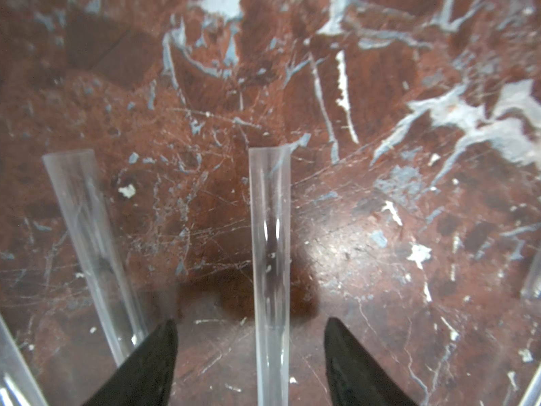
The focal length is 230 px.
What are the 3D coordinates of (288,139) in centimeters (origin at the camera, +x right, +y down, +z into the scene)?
(0.7, -2.3, 9.0)

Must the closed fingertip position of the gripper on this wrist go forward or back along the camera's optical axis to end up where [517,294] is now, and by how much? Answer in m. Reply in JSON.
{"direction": "forward", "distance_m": 0.022}

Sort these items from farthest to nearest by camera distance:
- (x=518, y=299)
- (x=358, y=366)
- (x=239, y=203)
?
(x=518, y=299)
(x=239, y=203)
(x=358, y=366)

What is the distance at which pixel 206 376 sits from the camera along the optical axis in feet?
0.356

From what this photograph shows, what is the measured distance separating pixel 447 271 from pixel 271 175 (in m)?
0.090

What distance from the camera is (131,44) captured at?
76 millimetres

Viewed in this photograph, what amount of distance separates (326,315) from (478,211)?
0.077 m

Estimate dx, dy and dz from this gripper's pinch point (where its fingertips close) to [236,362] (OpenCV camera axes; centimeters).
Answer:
(-0.7, 2.2, 1.4)

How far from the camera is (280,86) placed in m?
0.086

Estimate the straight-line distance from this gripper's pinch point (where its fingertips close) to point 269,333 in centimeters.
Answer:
1.6

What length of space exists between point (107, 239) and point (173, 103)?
0.059m

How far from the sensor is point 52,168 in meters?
0.081

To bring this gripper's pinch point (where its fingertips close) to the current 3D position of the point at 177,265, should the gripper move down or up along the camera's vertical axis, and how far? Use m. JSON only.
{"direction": "up", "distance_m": 0.025}

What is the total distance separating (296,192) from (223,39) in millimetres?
60

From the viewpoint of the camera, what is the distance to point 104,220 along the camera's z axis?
0.088 metres

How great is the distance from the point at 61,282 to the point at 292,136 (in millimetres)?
114

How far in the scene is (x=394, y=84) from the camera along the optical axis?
0.091m

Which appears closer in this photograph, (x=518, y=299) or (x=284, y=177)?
(x=284, y=177)

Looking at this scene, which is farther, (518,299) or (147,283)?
(518,299)

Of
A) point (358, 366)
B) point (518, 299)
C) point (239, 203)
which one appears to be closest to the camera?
point (358, 366)

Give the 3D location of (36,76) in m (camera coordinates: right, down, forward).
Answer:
(-0.085, -0.043, 0.074)

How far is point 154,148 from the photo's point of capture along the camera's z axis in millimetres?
84

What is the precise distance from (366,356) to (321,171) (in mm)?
61

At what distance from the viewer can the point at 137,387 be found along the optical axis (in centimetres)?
6.3

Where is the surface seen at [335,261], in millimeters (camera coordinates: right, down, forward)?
(28, 24, 103)

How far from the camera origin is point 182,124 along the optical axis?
0.276ft
